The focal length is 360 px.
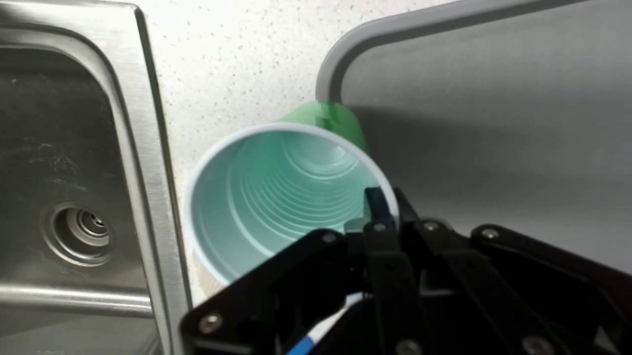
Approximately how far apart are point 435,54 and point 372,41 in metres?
0.053

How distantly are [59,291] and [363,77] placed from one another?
588 mm

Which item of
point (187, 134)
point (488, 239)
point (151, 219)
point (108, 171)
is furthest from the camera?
point (108, 171)

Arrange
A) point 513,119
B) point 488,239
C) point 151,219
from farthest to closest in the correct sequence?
point 151,219, point 513,119, point 488,239

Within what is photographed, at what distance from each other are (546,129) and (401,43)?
145 millimetres

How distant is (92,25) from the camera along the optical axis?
0.293m

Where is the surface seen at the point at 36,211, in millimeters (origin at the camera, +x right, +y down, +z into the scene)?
(-422, 57, 538)

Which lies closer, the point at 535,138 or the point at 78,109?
the point at 535,138

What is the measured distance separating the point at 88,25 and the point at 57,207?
35.8 cm

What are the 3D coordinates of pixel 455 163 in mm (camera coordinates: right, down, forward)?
(122, -9, 323)

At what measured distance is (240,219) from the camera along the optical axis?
188mm

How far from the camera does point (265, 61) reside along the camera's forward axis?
29.9cm

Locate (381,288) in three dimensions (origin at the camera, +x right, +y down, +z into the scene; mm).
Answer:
(15, 28, 88)

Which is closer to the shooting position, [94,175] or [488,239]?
[488,239]

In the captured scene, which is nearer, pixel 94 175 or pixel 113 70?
pixel 113 70

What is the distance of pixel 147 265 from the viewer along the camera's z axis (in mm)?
397

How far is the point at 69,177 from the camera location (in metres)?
0.508

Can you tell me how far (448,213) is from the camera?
344 millimetres

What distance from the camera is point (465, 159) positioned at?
12.63 inches

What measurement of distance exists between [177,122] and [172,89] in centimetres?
2.9

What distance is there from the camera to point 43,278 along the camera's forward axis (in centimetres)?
57.5

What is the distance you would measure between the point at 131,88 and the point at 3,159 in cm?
33.9

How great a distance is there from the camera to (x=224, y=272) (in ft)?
0.549
